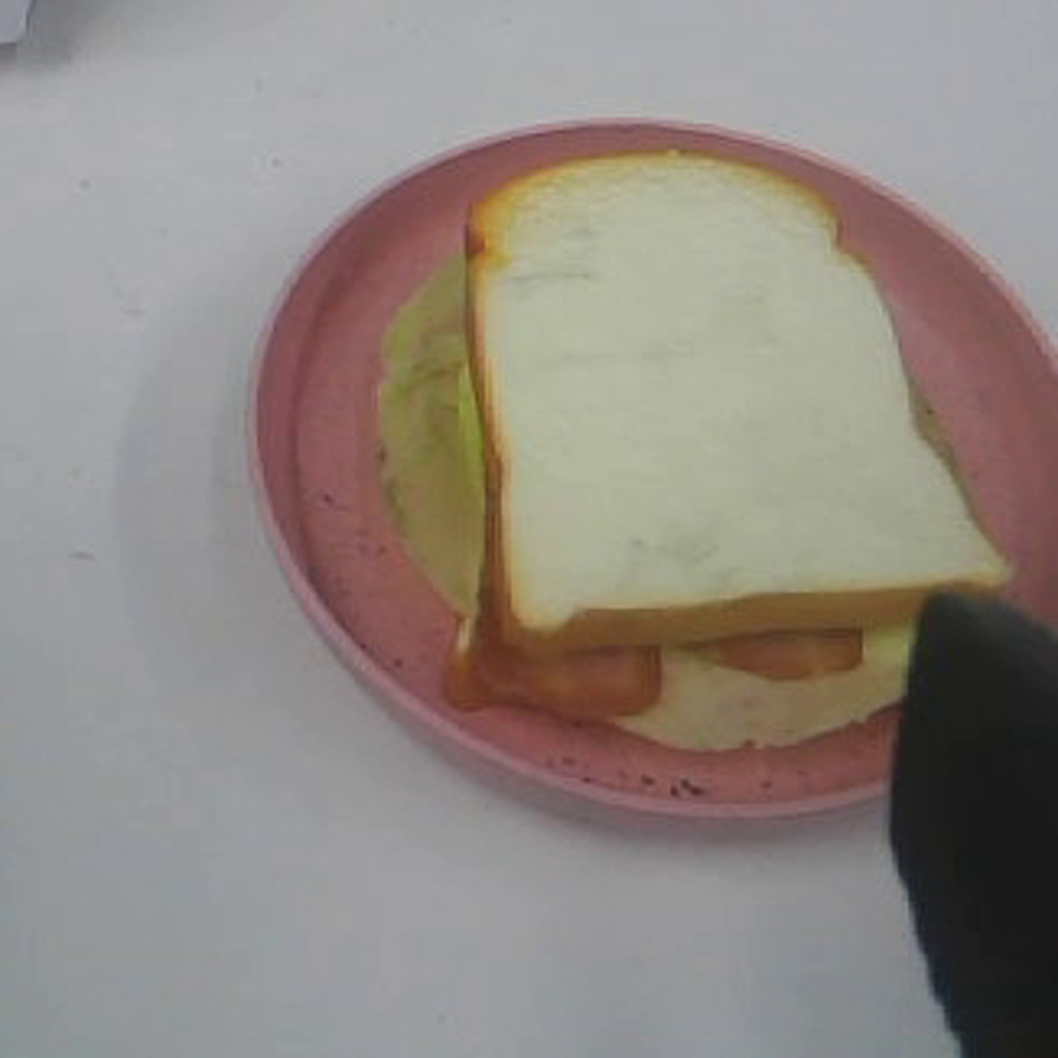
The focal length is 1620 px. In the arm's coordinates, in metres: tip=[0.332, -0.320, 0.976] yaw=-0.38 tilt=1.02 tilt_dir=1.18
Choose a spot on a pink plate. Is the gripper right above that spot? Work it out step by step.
Pink plate: pixel (336, 460)
Spot straight below the gripper: below the picture
Error right in the picture: about -0.013 m
Error up in the picture: about 0.173 m
Picture right, in the arm's axes = (cos(yaw), sin(yaw)) = (cos(-0.38), sin(-0.38)) = (0.929, -0.371)
Picture up, in the arm's axes = (-sin(yaw), cos(yaw)) = (0.371, 0.929)
Move = error right * picture right + error up * picture up = -0.013 * (0.929, -0.371) + 0.173 * (0.371, 0.929) = (0.052, 0.166) m
New position = tip + move = (0.332, -0.320) + (0.052, 0.166) = (0.384, -0.154) m
Distance to move = sqrt(0.052^2 + 0.166^2) = 0.174 m
Lined up (within 0.02 m)? 0.174 >= 0.02, so no
